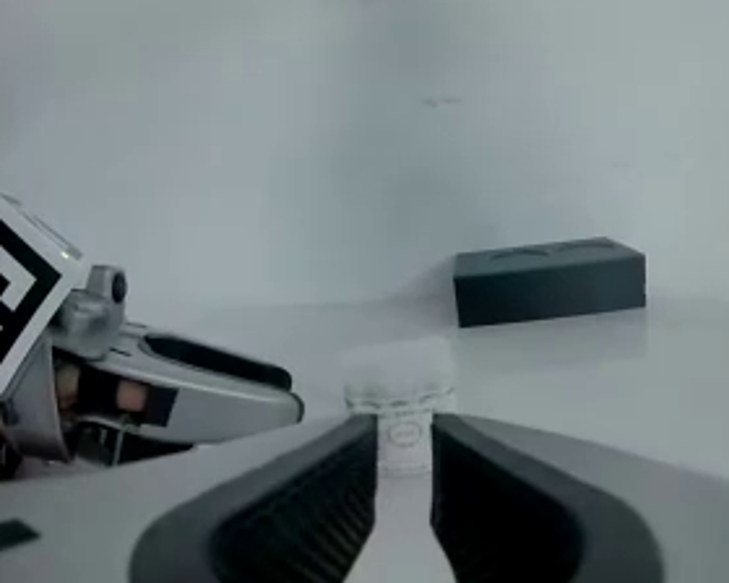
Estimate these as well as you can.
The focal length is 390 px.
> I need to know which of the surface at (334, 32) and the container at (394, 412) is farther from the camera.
surface at (334, 32)
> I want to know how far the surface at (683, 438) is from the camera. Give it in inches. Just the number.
8.6
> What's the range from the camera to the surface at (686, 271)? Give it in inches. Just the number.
20.3
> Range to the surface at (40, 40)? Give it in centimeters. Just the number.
73.9
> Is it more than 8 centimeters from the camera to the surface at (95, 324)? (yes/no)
Yes
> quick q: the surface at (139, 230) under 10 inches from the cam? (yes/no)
No
